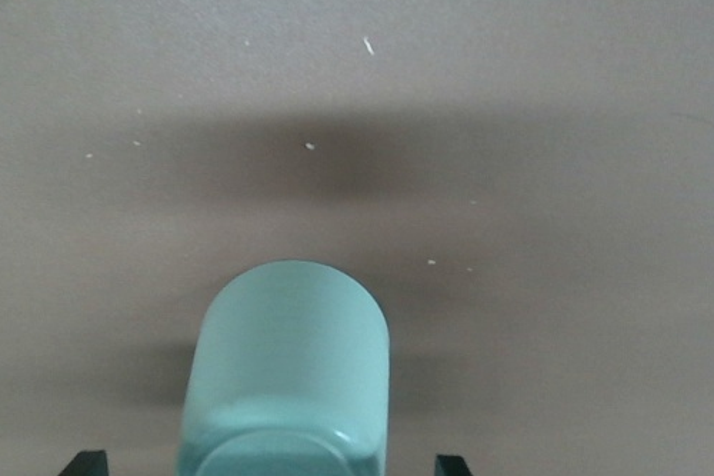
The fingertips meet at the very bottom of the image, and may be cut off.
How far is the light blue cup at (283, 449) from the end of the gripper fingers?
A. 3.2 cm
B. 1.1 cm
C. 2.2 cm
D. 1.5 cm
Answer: A.
